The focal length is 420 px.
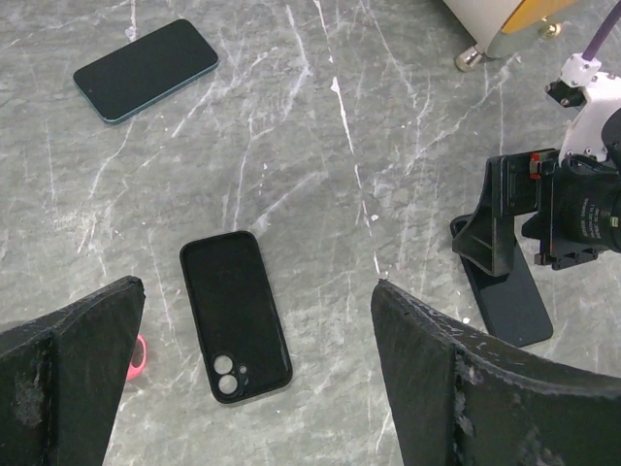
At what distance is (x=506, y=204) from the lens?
0.350 m

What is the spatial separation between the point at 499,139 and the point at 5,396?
1.826ft

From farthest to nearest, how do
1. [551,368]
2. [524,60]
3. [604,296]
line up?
[524,60] → [604,296] → [551,368]

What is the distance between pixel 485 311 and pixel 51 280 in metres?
0.428

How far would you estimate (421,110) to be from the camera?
0.513 meters

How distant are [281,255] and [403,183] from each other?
0.533 ft

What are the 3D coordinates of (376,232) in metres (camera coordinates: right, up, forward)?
(0.069, 0.000, 0.453)

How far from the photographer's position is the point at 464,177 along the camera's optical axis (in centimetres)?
49.9

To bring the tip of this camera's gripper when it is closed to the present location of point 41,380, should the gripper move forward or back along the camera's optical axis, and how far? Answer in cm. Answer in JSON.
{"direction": "back", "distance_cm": 6.9}

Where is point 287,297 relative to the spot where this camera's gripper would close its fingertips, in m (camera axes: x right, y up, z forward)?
(-0.003, -0.045, 0.262)

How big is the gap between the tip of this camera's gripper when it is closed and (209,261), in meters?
0.261

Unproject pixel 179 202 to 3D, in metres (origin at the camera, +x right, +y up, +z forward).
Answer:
(-0.132, 0.031, 0.410)

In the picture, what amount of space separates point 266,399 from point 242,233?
0.157 metres

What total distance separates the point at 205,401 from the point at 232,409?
25 millimetres

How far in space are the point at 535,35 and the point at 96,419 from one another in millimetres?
590

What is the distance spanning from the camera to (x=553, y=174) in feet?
1.123

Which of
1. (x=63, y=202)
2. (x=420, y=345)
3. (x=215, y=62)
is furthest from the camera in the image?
(x=215, y=62)

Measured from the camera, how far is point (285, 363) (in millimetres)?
387

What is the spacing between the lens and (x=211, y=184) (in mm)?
424

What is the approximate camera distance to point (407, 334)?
0.368ft

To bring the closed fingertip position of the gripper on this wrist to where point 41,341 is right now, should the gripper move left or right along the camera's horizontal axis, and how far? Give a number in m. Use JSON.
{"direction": "left", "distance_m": 0.036}

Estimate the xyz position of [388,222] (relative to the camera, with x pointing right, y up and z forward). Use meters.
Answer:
(0.082, 0.011, 0.459)

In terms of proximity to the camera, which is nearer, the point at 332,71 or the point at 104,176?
the point at 104,176

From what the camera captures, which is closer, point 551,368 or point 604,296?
point 551,368

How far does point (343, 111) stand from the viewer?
0.487 meters

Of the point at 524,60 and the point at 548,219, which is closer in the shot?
the point at 548,219

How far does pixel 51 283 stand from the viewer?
1.182 feet
